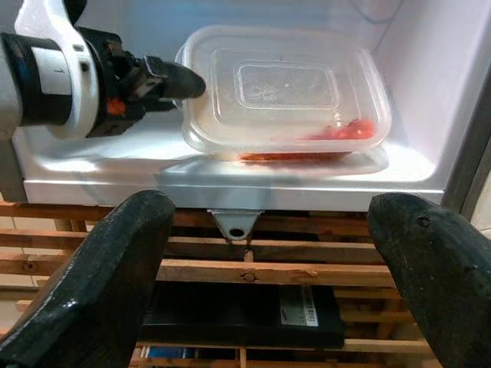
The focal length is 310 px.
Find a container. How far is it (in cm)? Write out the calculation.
Pixel: (290, 91)
Edges: (206, 90), (383, 90)
Size in pixels = 383 - 206 = 177 px
Actual size ≈ 17.4 cm
Distance from the camera = focal length × actual size / size in pixels = 310 × 17.4 / 177 = 30.5 cm
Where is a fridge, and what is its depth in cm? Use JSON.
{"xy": [428, 46], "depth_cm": 25.6}
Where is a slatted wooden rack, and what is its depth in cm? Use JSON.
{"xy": [299, 248], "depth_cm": 25.6}
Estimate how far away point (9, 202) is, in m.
0.262
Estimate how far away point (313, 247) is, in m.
0.256
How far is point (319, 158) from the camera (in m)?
0.286
